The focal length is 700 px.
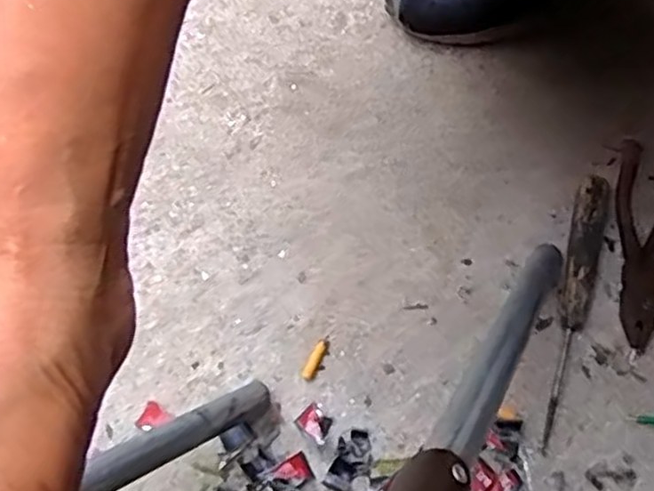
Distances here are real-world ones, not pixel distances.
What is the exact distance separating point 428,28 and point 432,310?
257 mm

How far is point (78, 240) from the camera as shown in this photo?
0.19 meters

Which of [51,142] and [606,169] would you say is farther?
[606,169]

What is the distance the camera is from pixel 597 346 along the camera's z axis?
1.873 ft

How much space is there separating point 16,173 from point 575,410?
0.49 metres

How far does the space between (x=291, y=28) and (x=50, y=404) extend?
0.54m

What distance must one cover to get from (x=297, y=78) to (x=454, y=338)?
0.27 meters

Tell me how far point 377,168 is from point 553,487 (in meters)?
0.29

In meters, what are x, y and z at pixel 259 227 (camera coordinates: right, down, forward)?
(-0.058, -0.017, 0.617)

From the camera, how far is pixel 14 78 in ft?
0.62

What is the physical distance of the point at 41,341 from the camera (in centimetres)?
18.2

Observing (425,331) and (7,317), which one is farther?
(425,331)

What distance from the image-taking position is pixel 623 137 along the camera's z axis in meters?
0.60

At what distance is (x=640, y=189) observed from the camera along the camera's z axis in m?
0.60

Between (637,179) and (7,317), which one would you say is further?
(637,179)

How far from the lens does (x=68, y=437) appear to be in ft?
0.60

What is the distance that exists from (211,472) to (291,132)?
0.957ft

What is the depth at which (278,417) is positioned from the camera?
0.58 m

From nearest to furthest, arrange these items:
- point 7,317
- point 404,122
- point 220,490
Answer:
point 7,317
point 220,490
point 404,122

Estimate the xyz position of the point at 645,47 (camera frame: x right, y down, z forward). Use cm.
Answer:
(29.8, -18.5, 62.8)

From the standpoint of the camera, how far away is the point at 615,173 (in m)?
0.60

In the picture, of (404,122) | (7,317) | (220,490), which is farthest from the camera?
(404,122)

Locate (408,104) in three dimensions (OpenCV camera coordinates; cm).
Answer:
(7.5, -12.9, 63.2)
